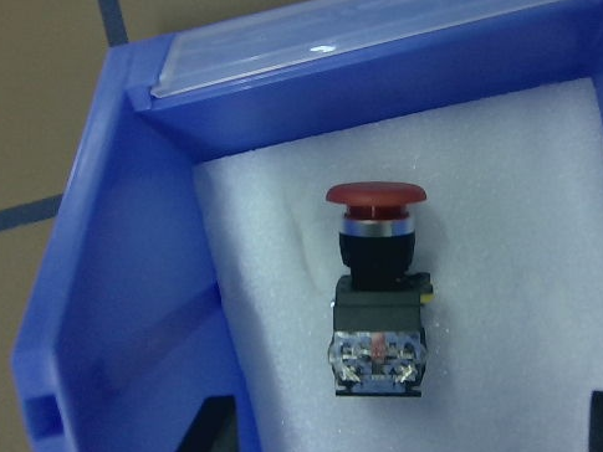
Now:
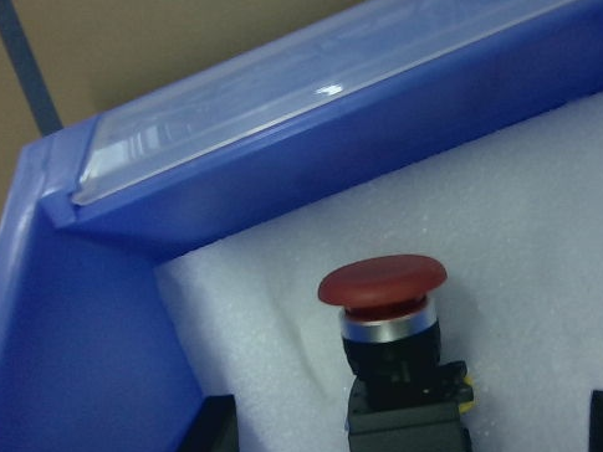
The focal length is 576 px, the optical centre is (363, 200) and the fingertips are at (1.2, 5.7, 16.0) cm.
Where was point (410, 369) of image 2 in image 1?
[388, 262]
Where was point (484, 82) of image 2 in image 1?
[476, 56]
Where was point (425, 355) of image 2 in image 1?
[401, 255]
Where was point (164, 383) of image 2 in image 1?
[191, 258]
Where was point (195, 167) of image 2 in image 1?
[247, 83]
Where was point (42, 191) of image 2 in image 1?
[127, 82]
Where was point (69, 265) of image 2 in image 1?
[139, 141]
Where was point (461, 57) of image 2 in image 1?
[462, 32]
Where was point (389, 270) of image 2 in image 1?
[383, 185]
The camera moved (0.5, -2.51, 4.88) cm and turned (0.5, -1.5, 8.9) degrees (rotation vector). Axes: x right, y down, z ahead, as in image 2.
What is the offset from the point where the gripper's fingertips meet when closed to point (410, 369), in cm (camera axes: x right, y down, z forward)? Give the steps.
Match in image 1: (388, 262)
Lens distortion: small
With the camera's turn undone = (388, 262) rotated by (-0.5, 1.5, -8.9) degrees = (413, 261)
Disparity in y = 261 − 369 = -108 px
Pixels from centre = 261 − 200 = 61 px
Depth = (focal length × move down − pixels from centre × move ahead) ÷ disparity = (576 × (-2.51) − 61 × 4.88) ÷ (-108) = (-1445.76 − 297.68) ÷ (-108) = -1743.44 ÷ (-108) = 16.1 cm
Right of the camera = (x − centre x) × depth ÷ focal length = (410 − 363) × 16.1 ÷ 576 = 1.3 cm
Down from the camera = (y − centre y) × depth ÷ focal length = (369 − 200) × 16.1 ÷ 576 = 4.7 cm
From the fingertips = (right, down, depth) − fingertips = (1.3, 4.7, 16.1) − (1.2, 5.7, 16.0) = (0.1, -1.0, 0.1) cm
Between the fingers? yes
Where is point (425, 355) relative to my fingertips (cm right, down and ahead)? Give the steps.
Match in image 1: (401, 255)
Lens distortion: small
With the camera's turn undone = (401, 255) rotated by (-0.5, 1.5, -8.9) degrees = (425, 252)
Disparity in y = 252 − 355 = -103 px
Pixels from centre = 252 − 200 = 52 px
Depth = (focal length × move down − pixels from centre × move ahead) ÷ disparity = (576 × (-2.51) − 52 × 4.88) ÷ (-103) = (-1445.76 − 253.76) ÷ (-103) = -1699.52 ÷ (-103) = 16.5 cm
Right of the camera = (x − centre x) × depth ÷ focal length = (425 − 363) × 16.5 ÷ 576 = 1.8 cm
Down from the camera = (y − centre y) × depth ÷ focal length = (355 − 200) × 16.5 ÷ 576 = 4.4 cm
From the fingertips = (right, down, depth) − fingertips = (1.8, 4.4, 16.5) − (1.2, 5.7, 16.0) = (0.6, -1.3, 0.5) cm
Between the fingers? maybe
